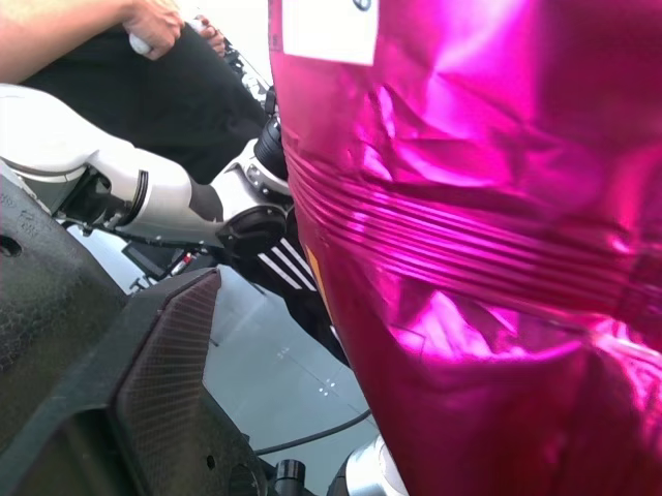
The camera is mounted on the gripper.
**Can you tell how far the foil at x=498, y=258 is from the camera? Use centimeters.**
Maybe 5.8 cm.

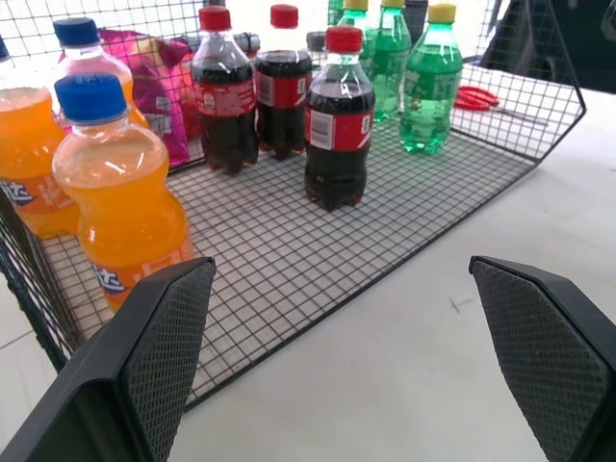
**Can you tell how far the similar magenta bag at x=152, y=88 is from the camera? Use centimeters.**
Maybe 42.3 cm.

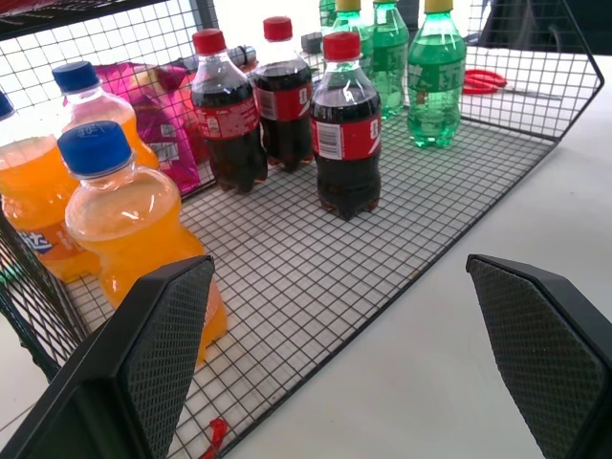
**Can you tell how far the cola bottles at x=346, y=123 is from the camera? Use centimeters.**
Maybe 30.5 cm.

